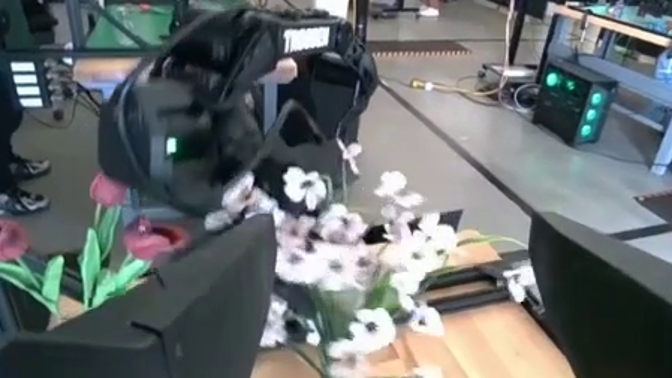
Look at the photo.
Quick one: depth of the spot at pixel (x=532, y=136) (feet)?
11.3 feet
I want to know how far the spot at pixel (x=500, y=350) is from the spot at pixel (x=475, y=139). [feet]
9.0 feet
How far off is the spot at pixel (x=532, y=136) from the spot at pixel (x=47, y=157) (feet)?
10.1 feet
If I'm looking through this camera, how far away is the spot at pixel (x=448, y=168) (feet)?
9.7 feet
how far away is the spot at pixel (x=47, y=157) from the camera in this shot
[feet]
8.7 feet
Compute the norm of the vector from the spot at pixel (x=448, y=168) to the spot at pixel (x=561, y=159). [feet]
2.7 feet
